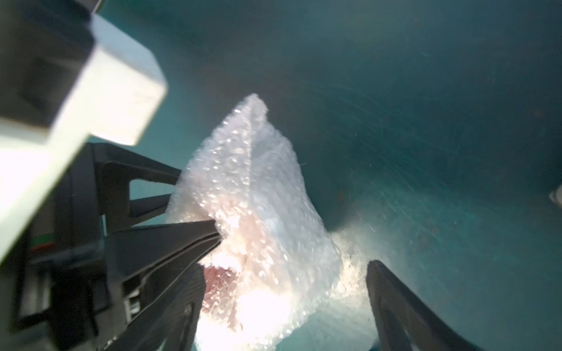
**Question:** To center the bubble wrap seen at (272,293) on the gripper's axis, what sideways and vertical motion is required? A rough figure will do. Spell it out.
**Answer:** Left: zero centimetres and down: three centimetres

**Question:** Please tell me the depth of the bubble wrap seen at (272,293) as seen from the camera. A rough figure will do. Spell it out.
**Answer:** Twelve centimetres

